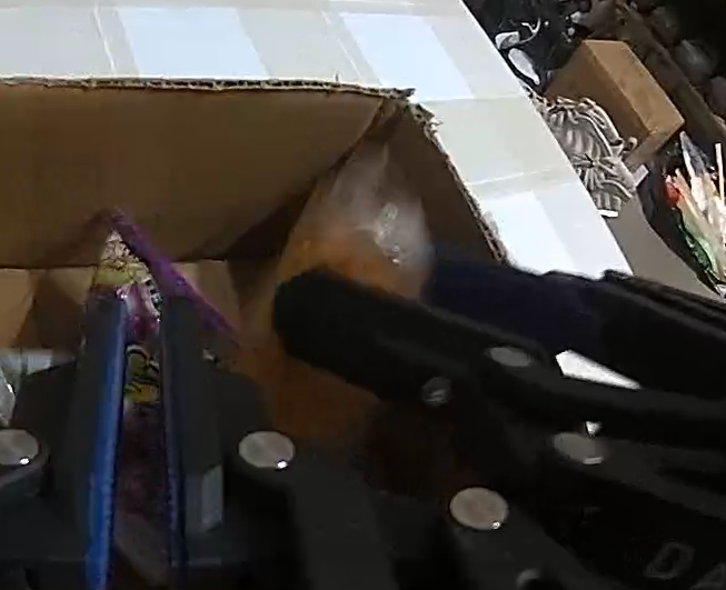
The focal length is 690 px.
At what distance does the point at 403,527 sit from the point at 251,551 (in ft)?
0.059

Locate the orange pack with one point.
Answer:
[364, 220]

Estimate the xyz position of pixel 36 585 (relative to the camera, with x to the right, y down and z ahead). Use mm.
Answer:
(-33, 34, 66)

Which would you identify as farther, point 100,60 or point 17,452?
point 100,60

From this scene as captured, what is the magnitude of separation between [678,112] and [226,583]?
185.2 centimetres

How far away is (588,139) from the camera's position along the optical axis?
5.206 feet

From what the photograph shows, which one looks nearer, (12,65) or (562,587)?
(562,587)

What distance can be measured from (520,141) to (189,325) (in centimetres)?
43.0

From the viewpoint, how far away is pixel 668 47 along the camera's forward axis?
1.739 metres

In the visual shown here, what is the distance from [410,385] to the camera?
15.0cm

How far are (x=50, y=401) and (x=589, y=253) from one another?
434 mm

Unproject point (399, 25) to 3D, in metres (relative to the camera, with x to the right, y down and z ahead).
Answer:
(0.035, -0.204, 0.503)

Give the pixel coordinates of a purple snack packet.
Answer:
(141, 331)

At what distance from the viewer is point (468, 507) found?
0.259ft

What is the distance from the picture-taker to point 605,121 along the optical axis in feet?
5.181

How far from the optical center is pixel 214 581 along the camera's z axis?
7.2cm

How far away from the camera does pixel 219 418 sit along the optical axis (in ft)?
0.292

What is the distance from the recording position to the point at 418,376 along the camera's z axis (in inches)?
5.87
